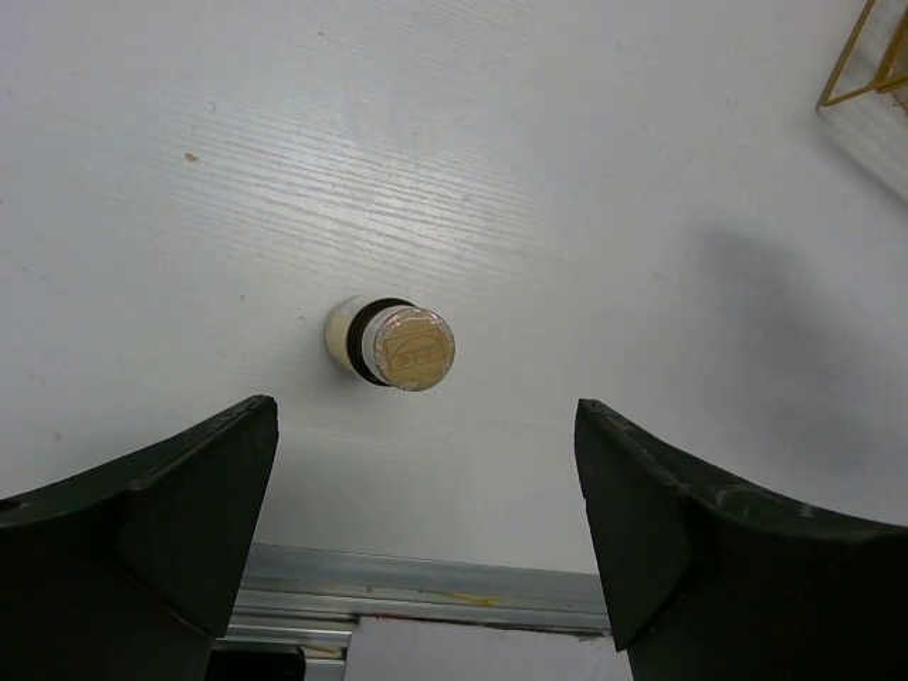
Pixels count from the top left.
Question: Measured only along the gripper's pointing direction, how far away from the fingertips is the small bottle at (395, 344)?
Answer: Approximately 3.4 centimetres.

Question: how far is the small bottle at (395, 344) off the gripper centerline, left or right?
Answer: About 1.1 centimetres left, I think.

